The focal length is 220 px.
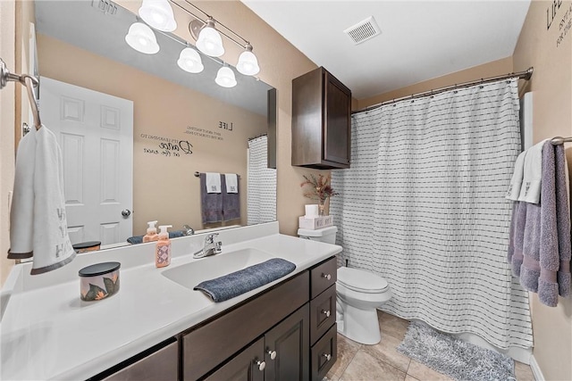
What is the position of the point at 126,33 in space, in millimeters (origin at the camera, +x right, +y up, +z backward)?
(-713, 703, -966)

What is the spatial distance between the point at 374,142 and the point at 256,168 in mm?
1313

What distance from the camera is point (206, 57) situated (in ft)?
4.10

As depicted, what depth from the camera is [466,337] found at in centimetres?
166

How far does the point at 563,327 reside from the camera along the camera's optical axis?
101cm

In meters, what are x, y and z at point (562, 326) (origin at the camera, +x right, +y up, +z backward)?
(1.31, -0.64, -1.02)

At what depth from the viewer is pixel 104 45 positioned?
0.90 meters

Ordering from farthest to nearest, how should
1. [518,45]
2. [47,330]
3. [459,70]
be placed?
[459,70] > [518,45] > [47,330]

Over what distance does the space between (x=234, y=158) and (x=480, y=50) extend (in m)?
2.26

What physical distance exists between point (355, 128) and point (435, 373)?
2052 millimetres

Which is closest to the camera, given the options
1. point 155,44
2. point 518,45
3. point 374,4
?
point 155,44

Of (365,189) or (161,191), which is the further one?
(365,189)

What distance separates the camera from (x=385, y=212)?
203cm

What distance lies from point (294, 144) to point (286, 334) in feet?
4.39

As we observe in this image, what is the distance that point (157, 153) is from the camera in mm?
1029

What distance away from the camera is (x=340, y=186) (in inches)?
93.7

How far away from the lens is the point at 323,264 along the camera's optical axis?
1184mm

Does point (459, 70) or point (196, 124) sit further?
point (459, 70)

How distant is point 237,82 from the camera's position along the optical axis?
140cm

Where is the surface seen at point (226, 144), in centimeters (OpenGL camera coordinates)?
(-36, 28, -132)

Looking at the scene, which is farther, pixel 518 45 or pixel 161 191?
pixel 518 45

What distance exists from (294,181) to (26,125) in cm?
148

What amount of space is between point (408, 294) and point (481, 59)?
2.21 metres
